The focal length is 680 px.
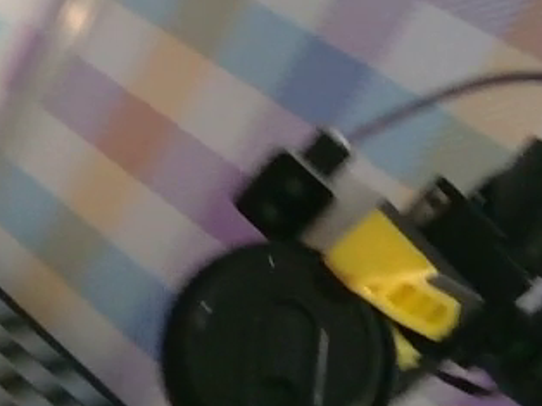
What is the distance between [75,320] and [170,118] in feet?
0.987

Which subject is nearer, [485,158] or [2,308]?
[485,158]

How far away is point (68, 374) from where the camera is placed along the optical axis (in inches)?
29.79

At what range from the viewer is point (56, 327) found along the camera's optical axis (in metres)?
0.899

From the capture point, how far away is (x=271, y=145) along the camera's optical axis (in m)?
0.802

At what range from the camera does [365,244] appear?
25.7 centimetres

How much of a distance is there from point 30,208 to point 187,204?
0.797 ft

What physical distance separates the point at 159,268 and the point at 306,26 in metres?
0.343

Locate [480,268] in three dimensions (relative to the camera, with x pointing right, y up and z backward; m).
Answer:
(0.087, -0.028, -0.303)

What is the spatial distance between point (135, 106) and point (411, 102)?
33.9 centimetres

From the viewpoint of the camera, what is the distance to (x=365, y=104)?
0.769m

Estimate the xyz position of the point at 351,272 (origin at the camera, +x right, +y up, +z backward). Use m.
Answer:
(0.028, -0.024, -0.248)

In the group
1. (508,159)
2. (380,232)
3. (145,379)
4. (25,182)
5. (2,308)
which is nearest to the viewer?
(380,232)

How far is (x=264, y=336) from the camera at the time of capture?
24.2cm

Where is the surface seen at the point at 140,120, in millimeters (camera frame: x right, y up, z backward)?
(-167, 106, -858)

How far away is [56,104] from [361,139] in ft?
1.370

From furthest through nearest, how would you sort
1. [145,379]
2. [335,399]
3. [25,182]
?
[25,182]
[145,379]
[335,399]

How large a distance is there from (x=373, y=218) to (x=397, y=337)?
0.047 metres

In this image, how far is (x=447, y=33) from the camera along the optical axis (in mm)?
741

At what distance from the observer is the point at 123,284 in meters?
0.866

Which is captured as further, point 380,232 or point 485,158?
point 485,158

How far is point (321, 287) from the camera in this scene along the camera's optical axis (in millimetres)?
252

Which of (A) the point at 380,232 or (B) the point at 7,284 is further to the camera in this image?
(B) the point at 7,284
